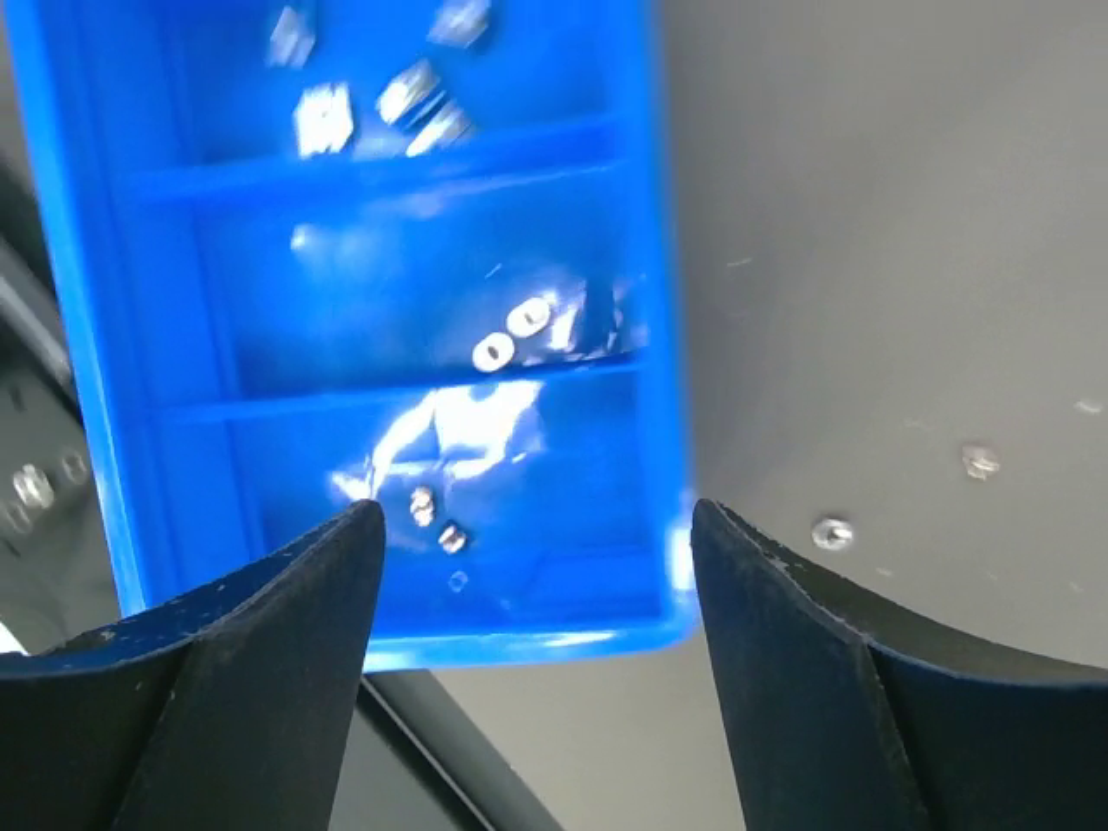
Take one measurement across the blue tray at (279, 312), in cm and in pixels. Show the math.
Actual size ~ 20.2 cm
Opposite edges: (71, 345), (673, 301)
Size in the image = sqrt((673 - 71)**2 + (345 - 301)**2) = 604 px
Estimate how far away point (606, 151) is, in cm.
26.5
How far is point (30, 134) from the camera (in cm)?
21.8
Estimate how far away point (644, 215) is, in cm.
20.2
